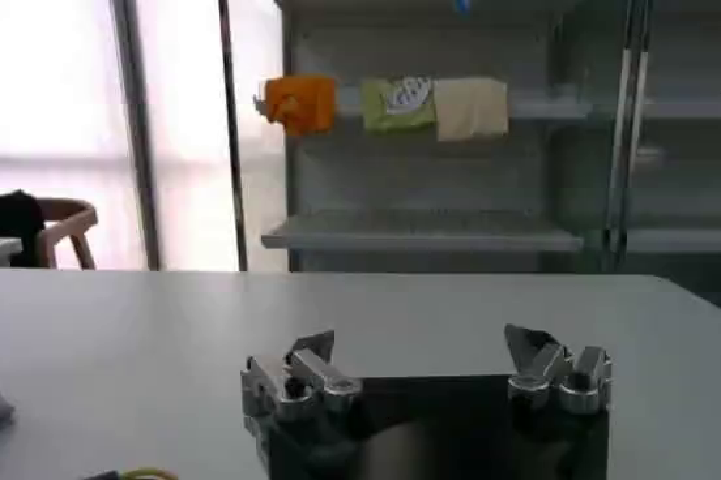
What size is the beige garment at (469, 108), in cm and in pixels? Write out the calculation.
True span ~ 18.8 cm
Edges: (436, 111), (507, 106)
Apparent span = sqrt((507 - 436)**2 + (111 - 106)**2) = 71 px
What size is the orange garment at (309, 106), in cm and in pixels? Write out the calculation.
True span ~ 18.0 cm
Edges: (267, 106), (335, 106)
Apparent span = 335 - 267 = 68 px
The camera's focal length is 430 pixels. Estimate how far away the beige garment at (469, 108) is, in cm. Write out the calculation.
Depth = focal length * true span / apparent span = 430 * 18.8 / 71 = 113.9 cm
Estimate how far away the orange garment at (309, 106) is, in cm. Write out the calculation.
Depth = focal length * true span / apparent span = 430 * 18.0 / 68 = 113.8 cm
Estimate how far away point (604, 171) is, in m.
1.109
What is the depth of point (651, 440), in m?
0.294
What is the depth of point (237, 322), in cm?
48.1
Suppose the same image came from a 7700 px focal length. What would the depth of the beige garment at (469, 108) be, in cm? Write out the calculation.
Depth = focal length * true span / apparent span = 7700 * 18.8 / 71 = 2038.9 cm
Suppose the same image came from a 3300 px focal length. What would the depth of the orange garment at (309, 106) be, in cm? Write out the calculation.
Depth = focal length * true span / apparent span = 3300 * 18.0 / 68 = 873.5 cm
